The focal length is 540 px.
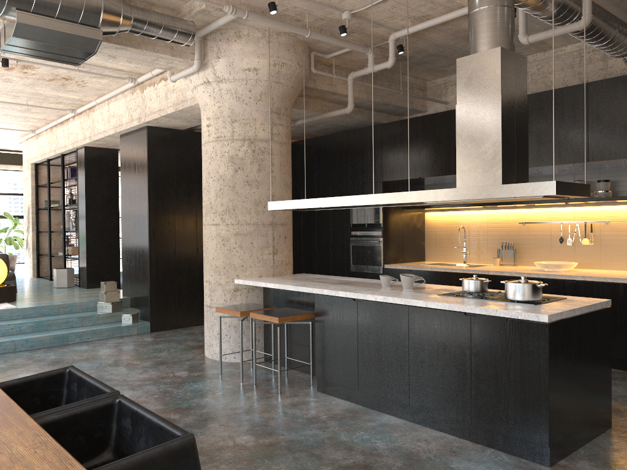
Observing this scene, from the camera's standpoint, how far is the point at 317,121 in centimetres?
845

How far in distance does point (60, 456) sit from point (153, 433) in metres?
0.45

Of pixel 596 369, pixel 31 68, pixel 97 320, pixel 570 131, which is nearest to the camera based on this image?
pixel 596 369

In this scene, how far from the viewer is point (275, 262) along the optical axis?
6231mm

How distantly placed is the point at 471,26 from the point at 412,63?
3.65 m

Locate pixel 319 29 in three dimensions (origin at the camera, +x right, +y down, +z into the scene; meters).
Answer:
(0.07, -2.36, 6.23)

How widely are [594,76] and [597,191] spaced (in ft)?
4.77

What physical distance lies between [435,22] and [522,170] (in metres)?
2.45

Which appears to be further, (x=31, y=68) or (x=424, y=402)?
(x=31, y=68)

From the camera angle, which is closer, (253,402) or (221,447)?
(221,447)

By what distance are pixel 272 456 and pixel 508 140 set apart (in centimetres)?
275

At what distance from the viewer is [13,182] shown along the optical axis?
14.6 meters

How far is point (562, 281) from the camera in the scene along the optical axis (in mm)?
6015

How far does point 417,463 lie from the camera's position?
11.3 ft

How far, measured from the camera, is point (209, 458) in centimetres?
356

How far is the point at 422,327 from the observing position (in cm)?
406

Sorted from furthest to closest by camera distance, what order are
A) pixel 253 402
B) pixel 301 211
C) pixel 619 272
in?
pixel 301 211 > pixel 619 272 > pixel 253 402

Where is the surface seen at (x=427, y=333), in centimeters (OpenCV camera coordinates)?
(85, 73, 403)

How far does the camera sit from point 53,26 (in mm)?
4363

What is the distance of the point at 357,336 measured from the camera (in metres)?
4.57

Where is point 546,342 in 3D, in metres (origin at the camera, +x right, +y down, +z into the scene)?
(1.44, 0.66, 3.35)

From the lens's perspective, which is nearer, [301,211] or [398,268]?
[398,268]

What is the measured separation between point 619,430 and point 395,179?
4.55 m
